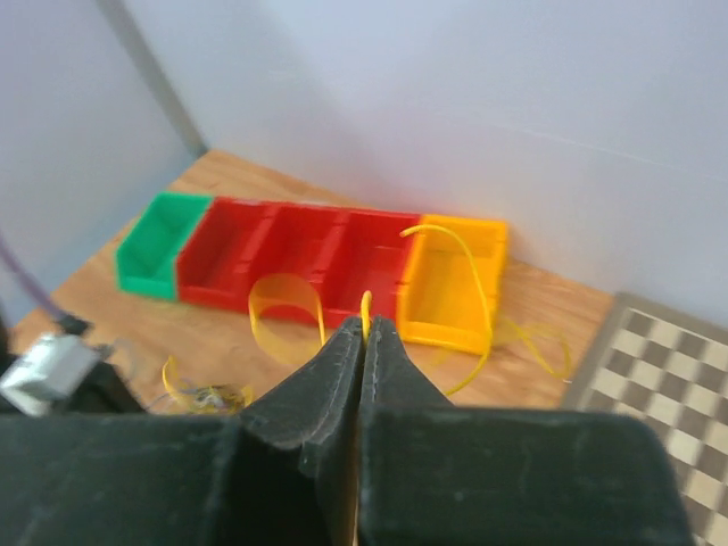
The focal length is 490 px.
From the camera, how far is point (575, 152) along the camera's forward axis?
0.522 meters

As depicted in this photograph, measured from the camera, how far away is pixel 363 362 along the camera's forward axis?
0.345 ft

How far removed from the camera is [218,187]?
973 mm

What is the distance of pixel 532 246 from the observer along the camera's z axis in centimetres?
67.9

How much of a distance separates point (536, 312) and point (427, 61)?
35.8 cm

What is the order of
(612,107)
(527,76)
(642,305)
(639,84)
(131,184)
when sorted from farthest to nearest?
(131,184), (642,305), (527,76), (612,107), (639,84)

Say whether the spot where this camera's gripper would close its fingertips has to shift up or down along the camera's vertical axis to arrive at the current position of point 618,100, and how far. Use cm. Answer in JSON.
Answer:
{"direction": "up", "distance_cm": 18.1}

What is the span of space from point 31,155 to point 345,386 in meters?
0.942

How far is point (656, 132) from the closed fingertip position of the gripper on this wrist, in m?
0.438

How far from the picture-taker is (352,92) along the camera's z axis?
0.663 metres

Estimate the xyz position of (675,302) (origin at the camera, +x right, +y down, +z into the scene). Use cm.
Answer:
(39.2, 3.7, 59.6)

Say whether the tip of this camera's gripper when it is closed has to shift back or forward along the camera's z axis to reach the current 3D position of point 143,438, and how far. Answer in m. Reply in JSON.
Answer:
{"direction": "back", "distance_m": 0.116}

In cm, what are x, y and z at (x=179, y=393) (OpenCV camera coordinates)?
(-26.5, 17.3, 71.1)

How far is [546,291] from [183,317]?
0.560 m

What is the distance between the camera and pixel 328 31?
607 mm

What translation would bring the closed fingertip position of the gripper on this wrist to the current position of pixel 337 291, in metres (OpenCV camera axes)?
(-0.038, 0.010, 0.575)

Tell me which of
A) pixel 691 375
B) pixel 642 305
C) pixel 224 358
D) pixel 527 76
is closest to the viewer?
pixel 527 76

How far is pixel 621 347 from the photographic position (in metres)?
0.586

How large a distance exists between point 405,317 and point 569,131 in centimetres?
29.9

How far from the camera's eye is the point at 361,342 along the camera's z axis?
0.118m

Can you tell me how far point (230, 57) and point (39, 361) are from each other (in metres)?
0.583

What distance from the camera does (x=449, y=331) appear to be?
2.057ft

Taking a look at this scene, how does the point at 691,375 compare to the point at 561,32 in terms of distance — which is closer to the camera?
the point at 561,32

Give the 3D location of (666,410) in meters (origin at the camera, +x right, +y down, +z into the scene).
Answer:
(0.339, 0.154, 0.532)

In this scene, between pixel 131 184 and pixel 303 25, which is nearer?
pixel 303 25

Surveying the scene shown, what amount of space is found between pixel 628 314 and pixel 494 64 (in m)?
0.354

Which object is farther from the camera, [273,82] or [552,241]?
[273,82]
